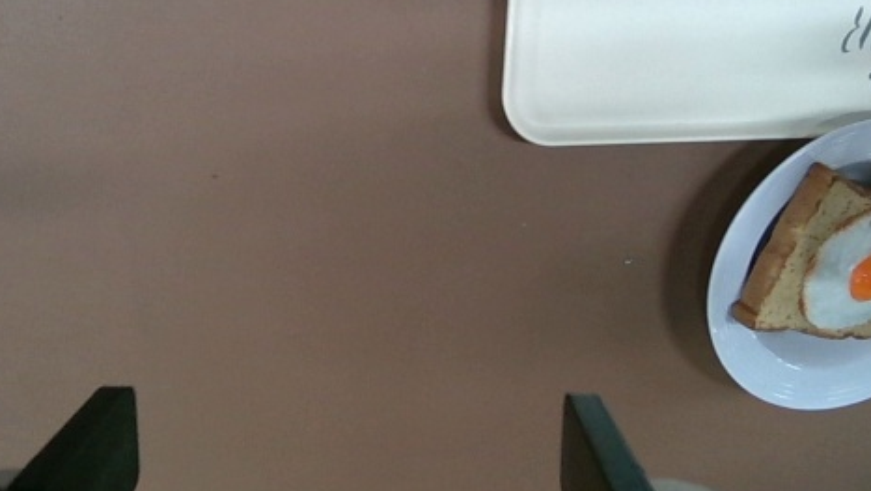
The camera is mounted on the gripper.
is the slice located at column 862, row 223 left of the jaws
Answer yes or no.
no
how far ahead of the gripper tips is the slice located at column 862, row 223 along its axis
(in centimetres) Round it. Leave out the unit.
30
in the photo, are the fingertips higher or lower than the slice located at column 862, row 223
lower
